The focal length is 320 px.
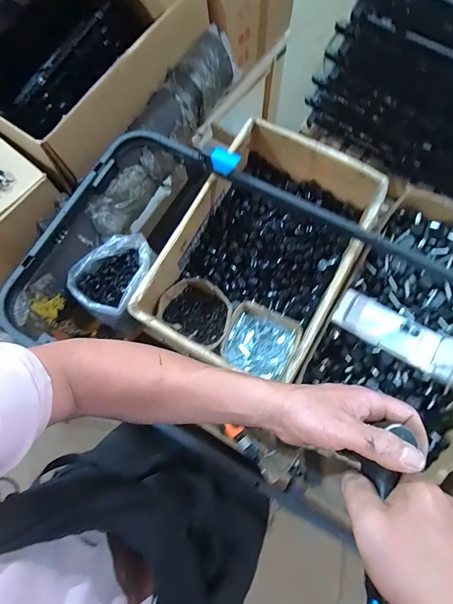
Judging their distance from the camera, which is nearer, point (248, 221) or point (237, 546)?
point (237, 546)

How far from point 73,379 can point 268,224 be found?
0.587 metres

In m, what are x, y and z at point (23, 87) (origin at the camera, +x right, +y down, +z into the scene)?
(-0.502, -0.531, 0.809)

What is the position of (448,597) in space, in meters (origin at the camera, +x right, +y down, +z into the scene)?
(0.143, 0.191, 0.202)

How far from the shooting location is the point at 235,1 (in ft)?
2.550

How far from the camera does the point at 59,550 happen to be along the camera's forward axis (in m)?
0.253

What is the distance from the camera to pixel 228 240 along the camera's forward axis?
2.600 feet

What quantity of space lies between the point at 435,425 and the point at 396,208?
1.578 feet

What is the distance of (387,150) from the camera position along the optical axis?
1.473m

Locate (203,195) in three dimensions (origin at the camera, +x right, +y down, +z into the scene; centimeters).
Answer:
(-4.7, -22.6, 68.5)

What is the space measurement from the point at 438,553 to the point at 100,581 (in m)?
0.265

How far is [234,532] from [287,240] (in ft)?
2.066

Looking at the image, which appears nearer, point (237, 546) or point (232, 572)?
point (232, 572)

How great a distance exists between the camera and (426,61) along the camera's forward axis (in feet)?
3.807

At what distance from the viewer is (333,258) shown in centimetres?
74.7

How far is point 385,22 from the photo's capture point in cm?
108.8

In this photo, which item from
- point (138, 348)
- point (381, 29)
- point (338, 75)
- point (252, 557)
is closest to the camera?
point (138, 348)

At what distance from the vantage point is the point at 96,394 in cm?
34.1

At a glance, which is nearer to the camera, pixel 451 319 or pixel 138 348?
pixel 138 348

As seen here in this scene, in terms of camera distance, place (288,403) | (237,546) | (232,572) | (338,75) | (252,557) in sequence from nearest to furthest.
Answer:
(288,403)
(232,572)
(237,546)
(252,557)
(338,75)

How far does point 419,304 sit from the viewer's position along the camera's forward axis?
737 millimetres

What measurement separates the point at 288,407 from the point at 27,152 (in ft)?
2.417

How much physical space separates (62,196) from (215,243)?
13.51 inches
